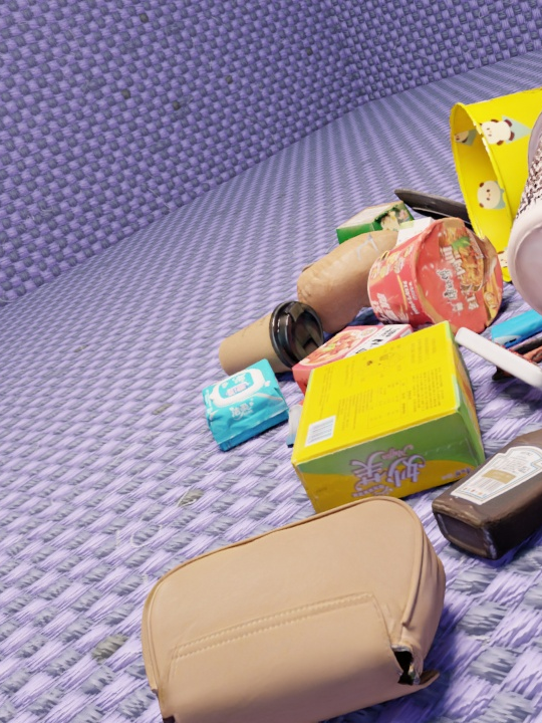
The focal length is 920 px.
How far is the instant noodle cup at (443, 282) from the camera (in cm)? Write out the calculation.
Edge pixels: (368, 277), (502, 277)
Actual size parallel to the image plane: about 15.9 cm
Apparent size = 502 - 368 = 134 px
Distance = focal length * actual size / apparent size = 920 * 15.9 / 134 = 109.2 cm
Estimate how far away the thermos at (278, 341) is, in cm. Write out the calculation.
Edge pixels: (226, 373), (318, 315)
Actual size parallel to the image plane: about 14.1 cm
Apparent size = sqrt((318 - 226)^2 + (373 - 315)^2) = 109 px
Distance = focal length * actual size / apparent size = 920 * 14.1 / 109 = 119.0 cm
